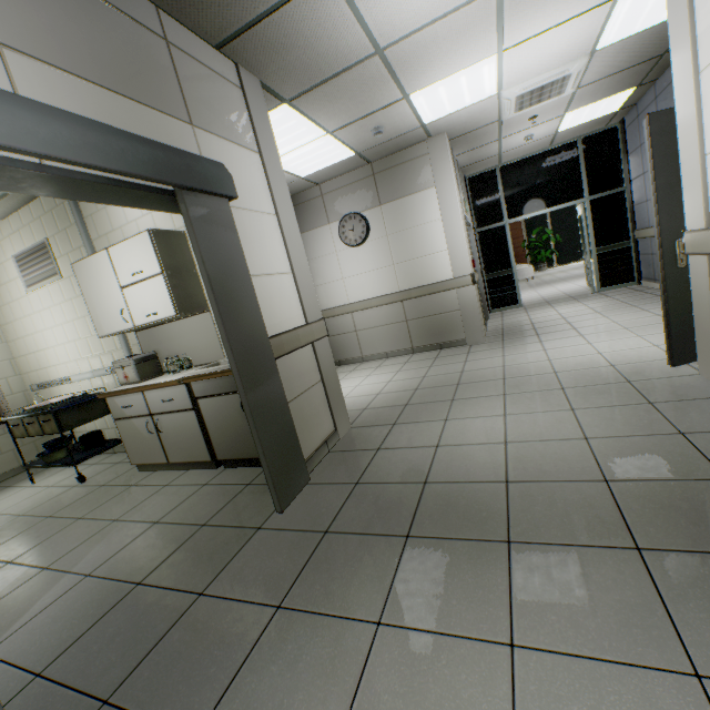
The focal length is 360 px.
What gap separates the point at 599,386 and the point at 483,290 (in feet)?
17.1

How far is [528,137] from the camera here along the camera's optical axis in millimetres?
6496

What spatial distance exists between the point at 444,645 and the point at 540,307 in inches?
308

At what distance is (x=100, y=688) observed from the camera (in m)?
1.47

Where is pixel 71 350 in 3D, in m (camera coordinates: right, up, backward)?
(-3.75, 0.07, -4.70)

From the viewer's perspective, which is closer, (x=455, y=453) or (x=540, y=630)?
(x=540, y=630)

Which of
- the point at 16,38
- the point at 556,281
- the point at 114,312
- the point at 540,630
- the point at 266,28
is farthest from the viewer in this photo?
the point at 556,281

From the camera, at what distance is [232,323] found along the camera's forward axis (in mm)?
2258

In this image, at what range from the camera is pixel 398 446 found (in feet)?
9.66

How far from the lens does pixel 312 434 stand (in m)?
3.02

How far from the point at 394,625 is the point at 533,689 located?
0.51 metres

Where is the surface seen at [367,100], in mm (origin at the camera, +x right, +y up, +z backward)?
(140, 2793, -3895)

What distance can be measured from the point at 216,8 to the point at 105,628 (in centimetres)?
368

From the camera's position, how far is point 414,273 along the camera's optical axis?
6.07 metres

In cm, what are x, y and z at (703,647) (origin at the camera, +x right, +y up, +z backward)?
(108, -90, -109)

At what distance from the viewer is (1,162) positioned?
4.43ft

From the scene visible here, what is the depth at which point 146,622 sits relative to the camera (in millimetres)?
1751

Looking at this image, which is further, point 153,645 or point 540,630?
point 153,645

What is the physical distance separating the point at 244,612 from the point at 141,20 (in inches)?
129

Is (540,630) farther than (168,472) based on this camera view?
No

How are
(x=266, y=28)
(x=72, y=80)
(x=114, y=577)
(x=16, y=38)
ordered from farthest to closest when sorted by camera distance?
(x=266, y=28)
(x=114, y=577)
(x=72, y=80)
(x=16, y=38)

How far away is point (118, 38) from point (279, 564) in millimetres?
2983

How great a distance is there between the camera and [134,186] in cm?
184
